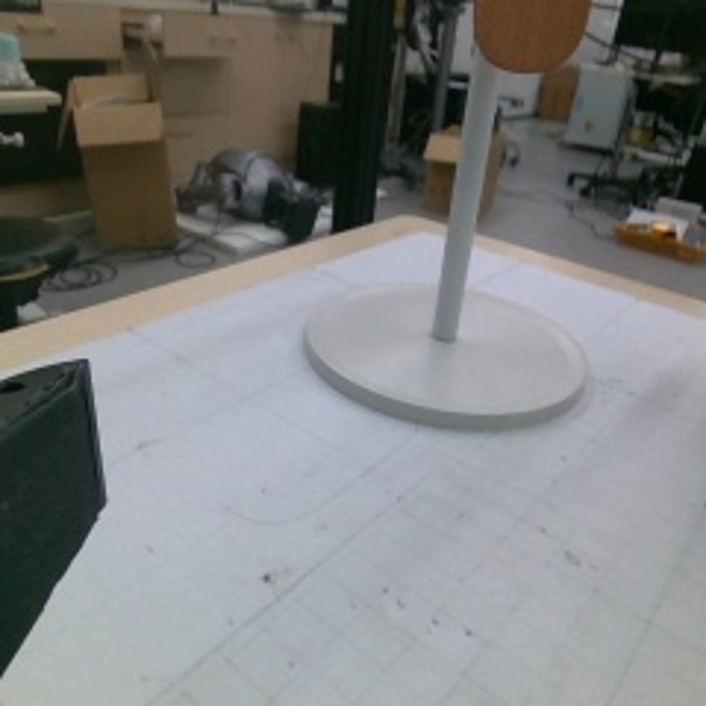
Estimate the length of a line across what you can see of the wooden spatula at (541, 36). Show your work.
Physical span ≈ 6.1 cm
Opposite edges: (475, 36), (580, 36)
Span in pixels = 580 - 475 = 105 px
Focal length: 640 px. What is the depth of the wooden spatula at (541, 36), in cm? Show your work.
Depth = focal length · physical span / span in pixels = 640 · 6.1 / 105 = 37.2 cm
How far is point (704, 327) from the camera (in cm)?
57.1
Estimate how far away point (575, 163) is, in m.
4.424
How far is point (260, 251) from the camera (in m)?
2.443
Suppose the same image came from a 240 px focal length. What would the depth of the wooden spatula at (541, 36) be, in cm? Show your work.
Depth = focal length · physical span / span in pixels = 240 · 6.1 / 105 = 13.9 cm
